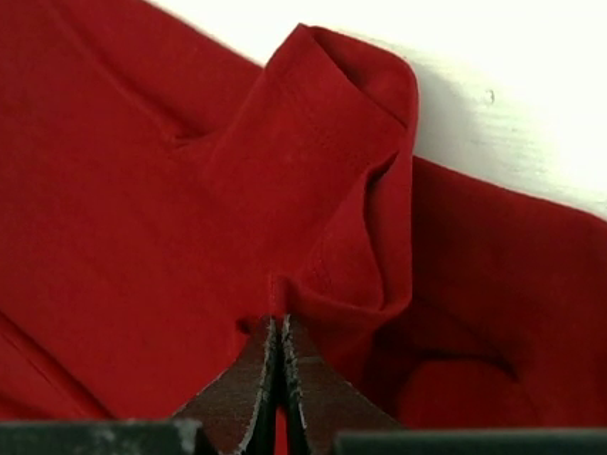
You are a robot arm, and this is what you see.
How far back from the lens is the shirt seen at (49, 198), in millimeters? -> 341 mm
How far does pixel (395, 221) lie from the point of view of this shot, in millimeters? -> 189 mm
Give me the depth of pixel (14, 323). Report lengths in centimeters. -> 36.8 cm
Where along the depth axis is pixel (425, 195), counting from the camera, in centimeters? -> 21.6 cm
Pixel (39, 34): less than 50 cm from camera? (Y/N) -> Y
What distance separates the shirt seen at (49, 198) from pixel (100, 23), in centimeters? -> 11.0 cm
